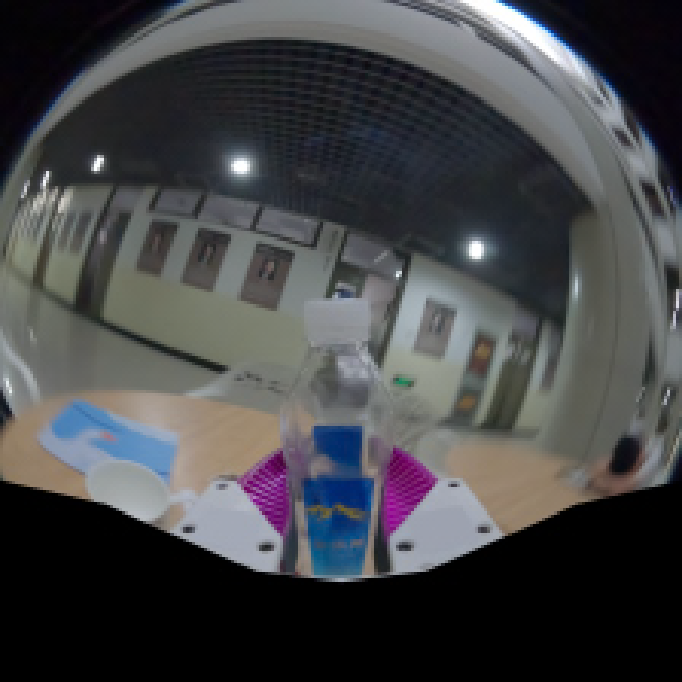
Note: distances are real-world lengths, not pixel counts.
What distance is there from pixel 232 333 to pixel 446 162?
3.21 metres

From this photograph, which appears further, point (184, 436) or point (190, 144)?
point (190, 144)

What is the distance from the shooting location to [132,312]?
3.06 m

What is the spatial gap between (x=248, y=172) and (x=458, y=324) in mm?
3815

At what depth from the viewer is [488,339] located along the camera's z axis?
427.3 cm

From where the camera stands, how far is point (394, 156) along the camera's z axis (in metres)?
1.84

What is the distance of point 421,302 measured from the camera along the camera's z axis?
3.99 metres

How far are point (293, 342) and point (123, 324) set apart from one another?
2.77 metres

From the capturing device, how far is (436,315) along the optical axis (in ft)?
13.28

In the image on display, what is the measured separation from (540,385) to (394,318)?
366.2cm

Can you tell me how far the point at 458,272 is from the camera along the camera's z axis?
394.9 centimetres

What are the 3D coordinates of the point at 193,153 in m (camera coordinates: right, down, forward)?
(-1.655, -2.080, 2.043)

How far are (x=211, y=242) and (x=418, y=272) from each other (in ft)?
10.22

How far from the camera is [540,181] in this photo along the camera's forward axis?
1357 mm

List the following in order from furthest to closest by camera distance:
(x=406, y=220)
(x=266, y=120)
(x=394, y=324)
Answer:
(x=394, y=324), (x=406, y=220), (x=266, y=120)

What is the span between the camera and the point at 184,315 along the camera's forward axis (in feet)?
10.69

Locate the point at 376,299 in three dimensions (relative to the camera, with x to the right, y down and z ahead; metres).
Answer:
(0.515, -0.595, 3.920)

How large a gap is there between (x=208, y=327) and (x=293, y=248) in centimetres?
160.8

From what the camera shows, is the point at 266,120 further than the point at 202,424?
Yes

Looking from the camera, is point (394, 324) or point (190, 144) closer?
point (190, 144)

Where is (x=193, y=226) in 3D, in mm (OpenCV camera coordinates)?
(-2140, -1635, 3165)

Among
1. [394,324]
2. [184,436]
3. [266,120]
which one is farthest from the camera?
[394,324]

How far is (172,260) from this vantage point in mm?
3144
